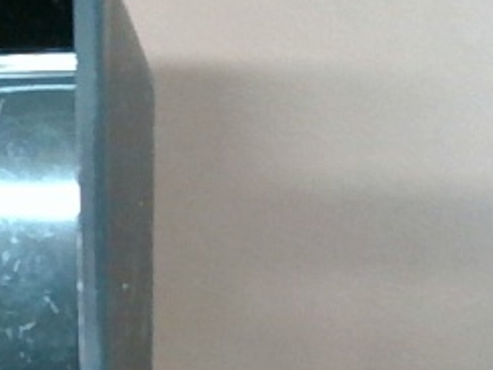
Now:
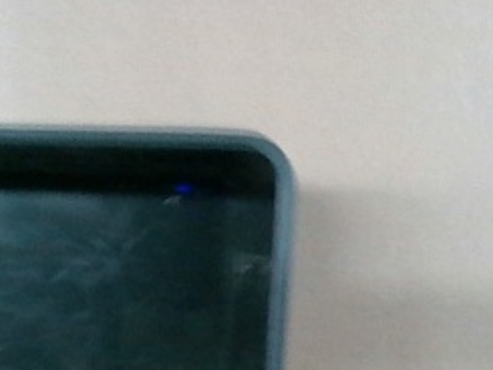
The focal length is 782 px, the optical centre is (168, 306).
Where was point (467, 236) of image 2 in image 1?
out of view
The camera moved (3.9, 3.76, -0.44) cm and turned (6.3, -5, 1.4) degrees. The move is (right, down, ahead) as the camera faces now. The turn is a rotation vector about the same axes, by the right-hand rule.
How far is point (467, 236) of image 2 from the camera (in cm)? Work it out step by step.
In image 1: out of view, so can't triangulate
Depth by eye ≈ 29.8 cm
